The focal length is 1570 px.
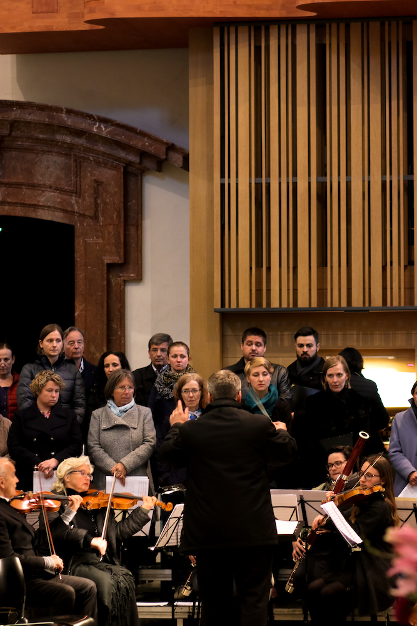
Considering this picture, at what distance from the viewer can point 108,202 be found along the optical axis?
16266 millimetres

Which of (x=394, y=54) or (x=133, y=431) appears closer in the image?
(x=133, y=431)

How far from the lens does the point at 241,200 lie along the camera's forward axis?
14.5 metres

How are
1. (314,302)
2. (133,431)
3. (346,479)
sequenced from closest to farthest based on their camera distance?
(346,479) < (133,431) < (314,302)

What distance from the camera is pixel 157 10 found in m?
14.3

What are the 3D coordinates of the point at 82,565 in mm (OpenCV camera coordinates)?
(-770, 1538, 9586)

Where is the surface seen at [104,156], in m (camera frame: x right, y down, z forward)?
(-1.08, -1.62, 16.23)

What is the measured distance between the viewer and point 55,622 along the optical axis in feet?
26.5

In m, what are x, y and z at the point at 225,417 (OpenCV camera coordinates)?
(0.09, 0.53, 7.94)

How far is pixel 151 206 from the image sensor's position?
16359 millimetres

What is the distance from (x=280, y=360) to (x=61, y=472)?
5047 mm

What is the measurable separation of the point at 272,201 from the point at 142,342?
2.61m

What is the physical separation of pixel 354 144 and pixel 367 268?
1.16m

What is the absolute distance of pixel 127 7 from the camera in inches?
563

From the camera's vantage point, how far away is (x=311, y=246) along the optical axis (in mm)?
14367

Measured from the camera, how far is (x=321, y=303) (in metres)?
14.5

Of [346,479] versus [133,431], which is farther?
[133,431]

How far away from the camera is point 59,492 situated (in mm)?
9711

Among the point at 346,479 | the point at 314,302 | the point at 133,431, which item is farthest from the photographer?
the point at 314,302

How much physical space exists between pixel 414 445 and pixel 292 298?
134 inches

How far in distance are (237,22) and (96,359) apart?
378 cm

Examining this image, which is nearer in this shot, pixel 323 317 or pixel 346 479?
pixel 346 479

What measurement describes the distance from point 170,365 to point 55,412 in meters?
1.01
